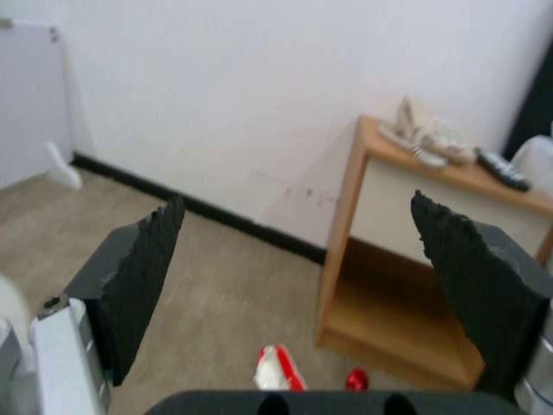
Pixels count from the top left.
- sensor-to-point at (50, 270) distance (millimetres): 762
- measured depth of the point at (269, 366) (millimetres): 651
- the red-white packet located at (277, 369) z distance from camera (millimetres): 643
- the red can located at (357, 380) depth estimate (millimetres): 667
- camera range to the point at (318, 368) (millimetres): 717
- closer one (the point at (144, 391), the point at (485, 34)): point at (144, 391)
- lens-to-point at (8, 271) distance (millimetres): 732
